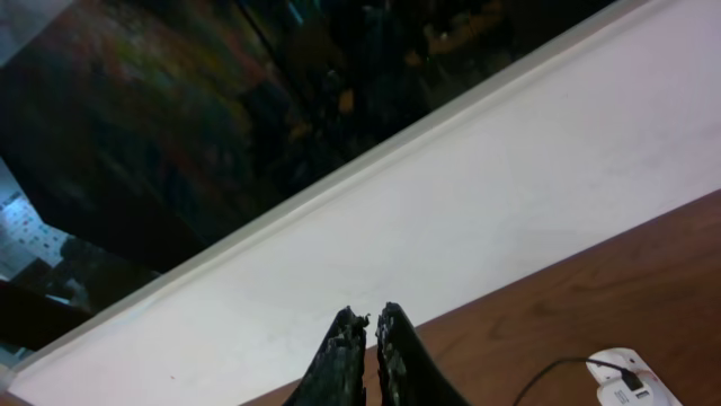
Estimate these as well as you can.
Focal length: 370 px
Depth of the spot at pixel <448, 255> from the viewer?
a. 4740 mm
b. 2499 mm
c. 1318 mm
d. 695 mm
d. 695 mm
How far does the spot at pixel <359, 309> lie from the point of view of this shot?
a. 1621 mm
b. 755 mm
b. 755 mm
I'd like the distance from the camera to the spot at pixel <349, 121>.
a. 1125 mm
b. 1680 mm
a. 1125 mm
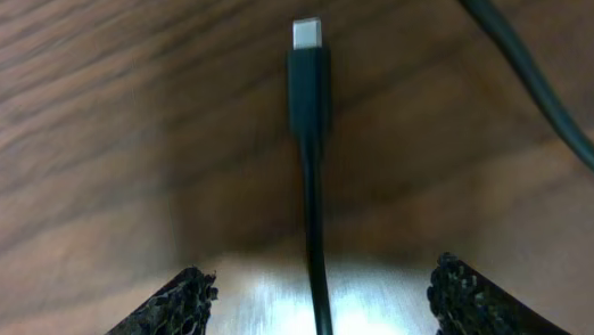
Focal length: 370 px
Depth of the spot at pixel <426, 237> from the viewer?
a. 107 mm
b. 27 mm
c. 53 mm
a. 107 mm
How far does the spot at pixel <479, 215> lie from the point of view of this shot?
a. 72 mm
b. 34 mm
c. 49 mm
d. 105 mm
d. 105 mm
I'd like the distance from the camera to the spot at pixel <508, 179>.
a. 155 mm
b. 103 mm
b. 103 mm
